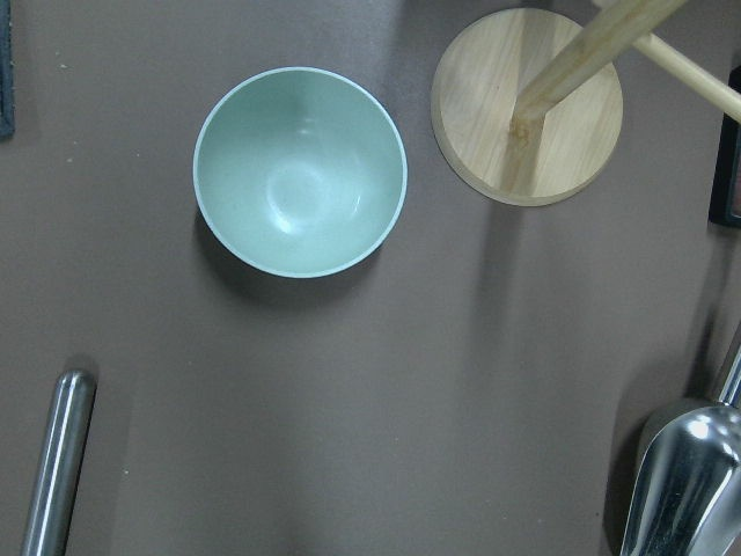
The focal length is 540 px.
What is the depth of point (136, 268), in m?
0.378
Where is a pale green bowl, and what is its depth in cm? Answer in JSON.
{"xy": [299, 161], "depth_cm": 38.3}
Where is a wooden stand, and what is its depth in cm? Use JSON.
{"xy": [528, 97], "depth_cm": 37.7}
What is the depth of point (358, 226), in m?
0.367
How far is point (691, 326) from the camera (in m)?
0.418
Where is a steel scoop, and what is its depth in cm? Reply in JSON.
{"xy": [686, 504], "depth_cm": 38.7}
